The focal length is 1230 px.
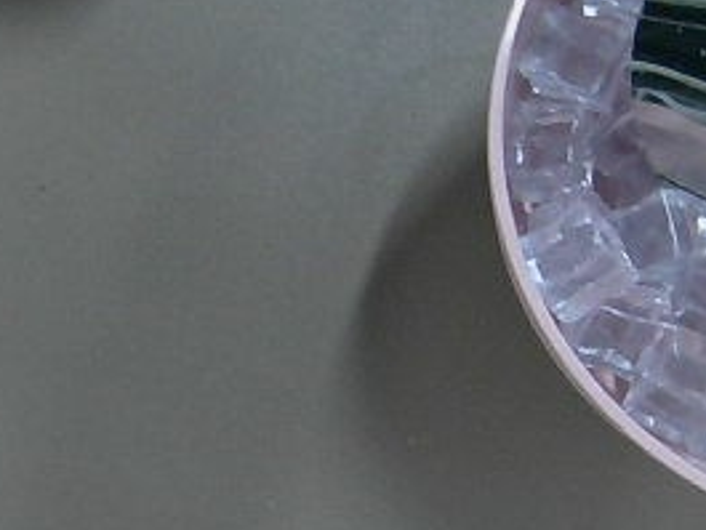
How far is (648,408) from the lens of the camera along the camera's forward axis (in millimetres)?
360

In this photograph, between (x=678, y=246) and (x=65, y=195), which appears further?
(x=65, y=195)

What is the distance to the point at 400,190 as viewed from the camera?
414 mm

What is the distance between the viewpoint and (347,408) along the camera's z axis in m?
0.40

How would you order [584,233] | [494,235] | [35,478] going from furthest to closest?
[494,235] → [35,478] → [584,233]

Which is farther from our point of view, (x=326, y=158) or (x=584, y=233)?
(x=326, y=158)

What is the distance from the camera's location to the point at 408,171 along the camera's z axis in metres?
0.42

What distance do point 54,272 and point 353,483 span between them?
12.0 cm

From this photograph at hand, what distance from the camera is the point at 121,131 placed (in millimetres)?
410

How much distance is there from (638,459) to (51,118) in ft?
0.73

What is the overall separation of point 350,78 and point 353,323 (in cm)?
8.2

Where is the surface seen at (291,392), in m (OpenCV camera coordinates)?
(-0.020, 0.042, 0.401)

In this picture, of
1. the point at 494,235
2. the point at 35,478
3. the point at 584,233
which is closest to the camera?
the point at 584,233

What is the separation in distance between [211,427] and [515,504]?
3.95 inches

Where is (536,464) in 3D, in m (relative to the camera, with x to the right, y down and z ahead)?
(0.058, 0.064, 0.403)

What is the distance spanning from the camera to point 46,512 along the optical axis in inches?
15.28

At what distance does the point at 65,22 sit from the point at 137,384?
4.94 inches

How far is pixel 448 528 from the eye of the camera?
0.40 metres

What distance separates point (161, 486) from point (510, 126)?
15.7 centimetres

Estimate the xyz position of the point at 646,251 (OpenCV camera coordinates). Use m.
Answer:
(0.080, -0.003, 0.358)

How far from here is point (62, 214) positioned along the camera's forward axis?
404 mm

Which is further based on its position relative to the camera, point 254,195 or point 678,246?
point 254,195

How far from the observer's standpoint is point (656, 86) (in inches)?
13.41
